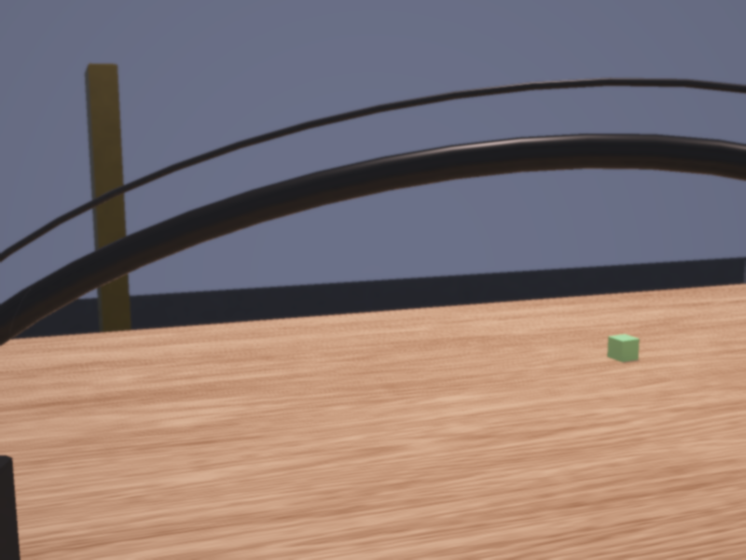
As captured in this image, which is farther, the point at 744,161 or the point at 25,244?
the point at 25,244

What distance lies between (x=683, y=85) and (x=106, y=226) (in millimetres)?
2021

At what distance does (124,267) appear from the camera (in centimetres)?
31.3

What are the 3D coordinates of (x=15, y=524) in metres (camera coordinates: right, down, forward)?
(-0.151, 0.103, 0.366)

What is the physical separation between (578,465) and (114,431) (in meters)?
0.283

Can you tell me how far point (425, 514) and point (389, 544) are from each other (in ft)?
0.118

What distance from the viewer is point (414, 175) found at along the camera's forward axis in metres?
0.309

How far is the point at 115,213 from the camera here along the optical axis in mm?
2184

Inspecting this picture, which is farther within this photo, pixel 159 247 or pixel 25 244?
pixel 25 244

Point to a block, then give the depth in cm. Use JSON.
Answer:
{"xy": [623, 348], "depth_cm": 69.7}

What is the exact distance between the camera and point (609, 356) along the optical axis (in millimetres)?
712

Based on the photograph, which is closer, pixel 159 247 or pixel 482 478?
pixel 159 247

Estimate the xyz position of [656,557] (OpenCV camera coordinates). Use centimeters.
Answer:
(12.5, 12.3, 38.3)

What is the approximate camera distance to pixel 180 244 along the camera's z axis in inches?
12.31

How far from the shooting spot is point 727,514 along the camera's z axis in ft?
1.396

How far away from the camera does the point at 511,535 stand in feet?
1.327

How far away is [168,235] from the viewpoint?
0.311 meters

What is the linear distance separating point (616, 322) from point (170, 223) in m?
0.614
